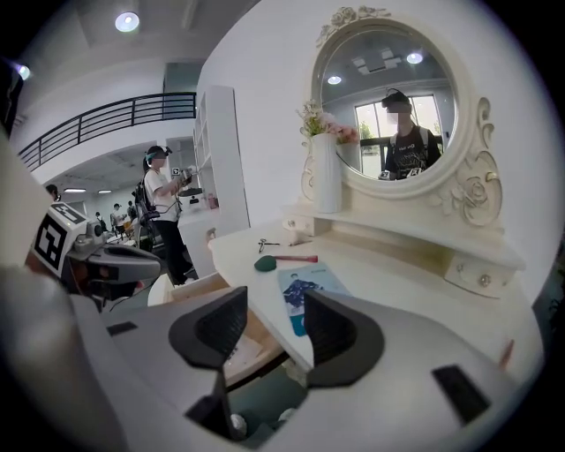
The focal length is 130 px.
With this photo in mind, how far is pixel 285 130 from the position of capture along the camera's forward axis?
566 millimetres

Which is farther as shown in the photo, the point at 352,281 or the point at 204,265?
the point at 204,265

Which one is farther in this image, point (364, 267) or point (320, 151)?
point (320, 151)

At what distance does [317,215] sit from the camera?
400 millimetres

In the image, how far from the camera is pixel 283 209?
540mm

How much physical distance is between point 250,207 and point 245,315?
108.8 centimetres

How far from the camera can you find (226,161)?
3.256 ft

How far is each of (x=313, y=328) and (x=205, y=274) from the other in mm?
1245

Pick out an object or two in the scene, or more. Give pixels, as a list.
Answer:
- blue card (308, 287)

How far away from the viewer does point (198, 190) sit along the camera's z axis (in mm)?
2113

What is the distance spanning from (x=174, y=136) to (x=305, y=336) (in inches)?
143.31

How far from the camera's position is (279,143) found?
0.630m

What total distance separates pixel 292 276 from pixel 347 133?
45.9 cm

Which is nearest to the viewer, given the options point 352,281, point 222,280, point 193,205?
point 352,281

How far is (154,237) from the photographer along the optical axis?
5.491 ft

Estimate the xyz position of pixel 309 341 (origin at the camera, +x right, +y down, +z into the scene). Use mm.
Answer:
(44, 156, 143)

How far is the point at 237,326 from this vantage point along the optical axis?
0.077 metres

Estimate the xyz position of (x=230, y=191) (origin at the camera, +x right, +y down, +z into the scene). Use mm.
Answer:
(-388, -291, 1071)
